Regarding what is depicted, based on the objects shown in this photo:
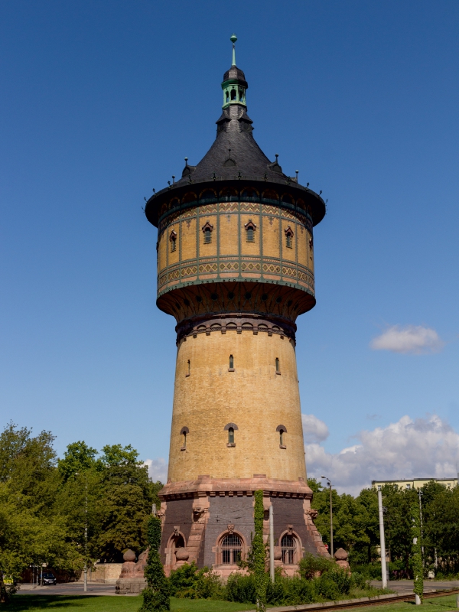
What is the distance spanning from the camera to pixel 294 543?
3784 centimetres

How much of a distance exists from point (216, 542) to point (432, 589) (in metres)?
14.0

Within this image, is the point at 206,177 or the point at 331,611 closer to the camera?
the point at 331,611

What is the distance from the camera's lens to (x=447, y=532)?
57312mm

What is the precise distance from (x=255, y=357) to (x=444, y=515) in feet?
89.8

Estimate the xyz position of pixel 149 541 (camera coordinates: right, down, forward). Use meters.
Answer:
(-2.88, 8.48, 28.44)

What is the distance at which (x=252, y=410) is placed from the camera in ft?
126

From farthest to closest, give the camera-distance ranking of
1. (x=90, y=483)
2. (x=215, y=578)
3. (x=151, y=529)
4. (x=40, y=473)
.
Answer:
(x=90, y=483) → (x=40, y=473) → (x=215, y=578) → (x=151, y=529)

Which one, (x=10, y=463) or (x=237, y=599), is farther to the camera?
(x=10, y=463)

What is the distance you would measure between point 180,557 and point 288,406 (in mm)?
9066

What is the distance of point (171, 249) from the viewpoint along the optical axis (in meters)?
41.3

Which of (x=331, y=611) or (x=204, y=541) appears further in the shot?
(x=204, y=541)

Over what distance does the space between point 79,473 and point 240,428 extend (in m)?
28.7

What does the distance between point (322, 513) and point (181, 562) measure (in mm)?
34606

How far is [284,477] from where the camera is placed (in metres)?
38.4

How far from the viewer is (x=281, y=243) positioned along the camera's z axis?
40.1 metres

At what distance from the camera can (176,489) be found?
1513 inches

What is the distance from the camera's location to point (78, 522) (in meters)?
43.4

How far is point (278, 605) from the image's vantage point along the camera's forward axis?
32000mm

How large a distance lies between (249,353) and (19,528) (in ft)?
45.3

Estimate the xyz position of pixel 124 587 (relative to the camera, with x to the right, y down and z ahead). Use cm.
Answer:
(-536, 1432, 4016)

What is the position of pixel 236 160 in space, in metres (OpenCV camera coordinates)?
(0.39, -7.73, 41.84)

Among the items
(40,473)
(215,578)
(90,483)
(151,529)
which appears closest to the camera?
(151,529)
